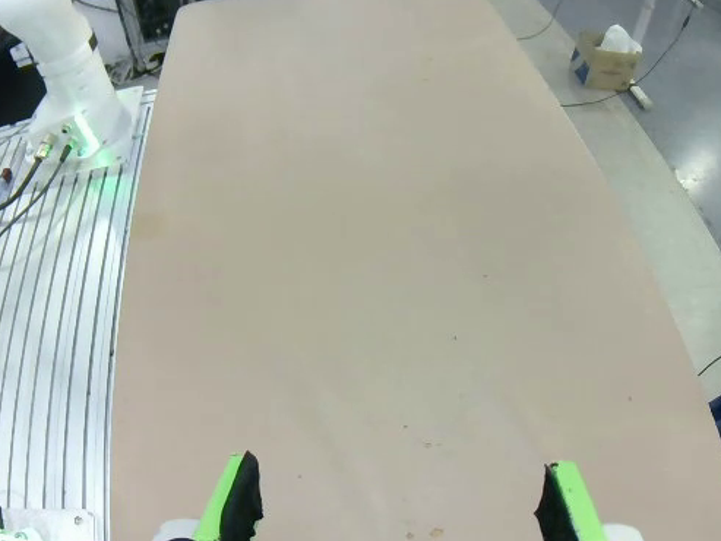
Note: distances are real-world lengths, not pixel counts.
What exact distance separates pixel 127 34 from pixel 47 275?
2070 millimetres

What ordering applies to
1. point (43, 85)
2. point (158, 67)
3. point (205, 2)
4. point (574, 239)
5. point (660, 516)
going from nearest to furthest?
point (660, 516) < point (574, 239) < point (205, 2) < point (43, 85) < point (158, 67)

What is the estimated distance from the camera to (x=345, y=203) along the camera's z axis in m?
0.611

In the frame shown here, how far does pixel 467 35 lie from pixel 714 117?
2.209 m

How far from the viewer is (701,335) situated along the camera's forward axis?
1527mm

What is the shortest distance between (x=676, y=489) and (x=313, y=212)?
492 millimetres

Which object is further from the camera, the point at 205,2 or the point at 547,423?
the point at 205,2

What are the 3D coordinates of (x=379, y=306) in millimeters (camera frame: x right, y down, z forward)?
(19, 36, 532)

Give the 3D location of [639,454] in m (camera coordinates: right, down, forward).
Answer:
(0.269, 0.173, 0.433)

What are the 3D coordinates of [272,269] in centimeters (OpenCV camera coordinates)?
(-9.4, -0.1, 55.8)

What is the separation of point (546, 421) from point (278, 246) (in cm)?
33.6

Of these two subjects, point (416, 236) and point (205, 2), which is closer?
point (416, 236)

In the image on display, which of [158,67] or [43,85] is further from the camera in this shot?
[158,67]

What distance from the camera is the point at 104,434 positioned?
1.923ft

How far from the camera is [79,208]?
0.810m

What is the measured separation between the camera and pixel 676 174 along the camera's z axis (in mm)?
1975

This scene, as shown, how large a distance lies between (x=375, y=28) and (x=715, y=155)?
2066 millimetres

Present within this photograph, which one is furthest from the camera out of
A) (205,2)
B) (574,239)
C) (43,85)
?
(43,85)

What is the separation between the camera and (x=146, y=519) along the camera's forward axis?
0.406 metres

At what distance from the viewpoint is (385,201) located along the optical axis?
2.012ft

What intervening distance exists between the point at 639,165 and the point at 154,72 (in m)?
2.287

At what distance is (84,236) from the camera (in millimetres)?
774

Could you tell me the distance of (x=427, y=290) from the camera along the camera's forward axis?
1.778 feet
